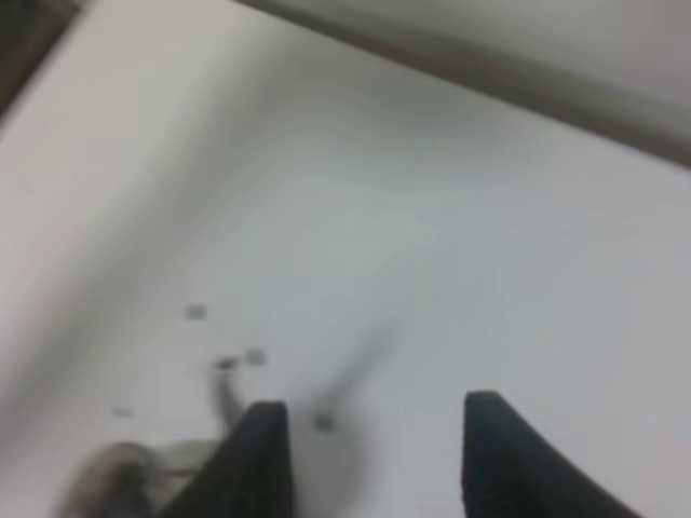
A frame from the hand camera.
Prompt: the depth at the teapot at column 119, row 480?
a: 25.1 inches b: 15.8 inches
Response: b

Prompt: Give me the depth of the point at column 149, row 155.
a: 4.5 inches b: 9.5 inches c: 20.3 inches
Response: c

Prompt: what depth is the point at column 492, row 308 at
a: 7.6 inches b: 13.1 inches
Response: b

